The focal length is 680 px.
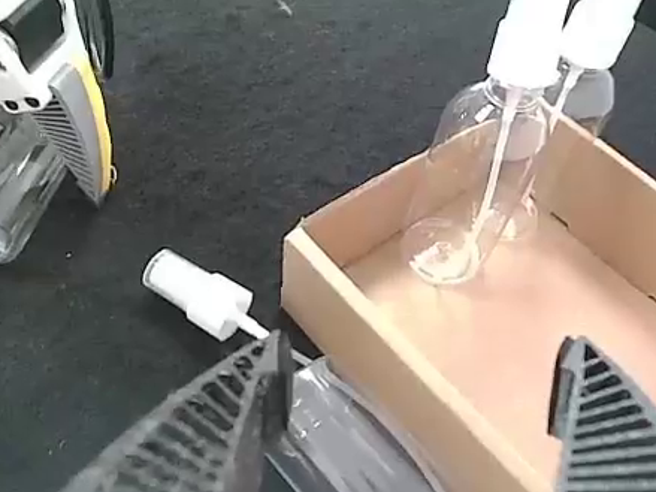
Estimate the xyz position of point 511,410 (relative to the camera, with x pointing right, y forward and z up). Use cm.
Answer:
(7.4, 27.5, -6.6)

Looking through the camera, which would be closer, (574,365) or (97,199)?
(574,365)

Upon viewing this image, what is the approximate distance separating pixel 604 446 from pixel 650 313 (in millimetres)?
240

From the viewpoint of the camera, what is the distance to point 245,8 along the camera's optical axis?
0.392 meters

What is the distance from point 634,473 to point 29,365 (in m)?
0.237

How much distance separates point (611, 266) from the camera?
320 mm

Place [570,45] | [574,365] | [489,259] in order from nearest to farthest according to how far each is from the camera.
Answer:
[574,365]
[570,45]
[489,259]

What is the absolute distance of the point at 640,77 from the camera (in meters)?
0.398

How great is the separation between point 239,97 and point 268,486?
19.6 centimetres

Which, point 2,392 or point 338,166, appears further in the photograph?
point 338,166

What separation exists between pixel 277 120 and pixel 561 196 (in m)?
0.146

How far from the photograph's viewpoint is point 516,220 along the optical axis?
318 millimetres

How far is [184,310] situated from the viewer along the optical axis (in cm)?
28.6

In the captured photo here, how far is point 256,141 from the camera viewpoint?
0.339 metres

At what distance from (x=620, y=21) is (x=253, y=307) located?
0.181 meters

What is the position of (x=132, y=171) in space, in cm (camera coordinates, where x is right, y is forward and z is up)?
(-9.2, 32.1, 3.5)

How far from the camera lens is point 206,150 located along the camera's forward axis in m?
0.332

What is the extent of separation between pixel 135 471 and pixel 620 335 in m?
0.259

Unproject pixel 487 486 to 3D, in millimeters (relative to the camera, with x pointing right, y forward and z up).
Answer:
(53, 226, -80)

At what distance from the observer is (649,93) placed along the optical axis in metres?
0.392

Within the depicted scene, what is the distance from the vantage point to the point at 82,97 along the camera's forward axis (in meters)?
0.271

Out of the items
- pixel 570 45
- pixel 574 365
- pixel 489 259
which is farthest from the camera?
pixel 489 259

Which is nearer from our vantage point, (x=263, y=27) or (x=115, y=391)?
(x=115, y=391)
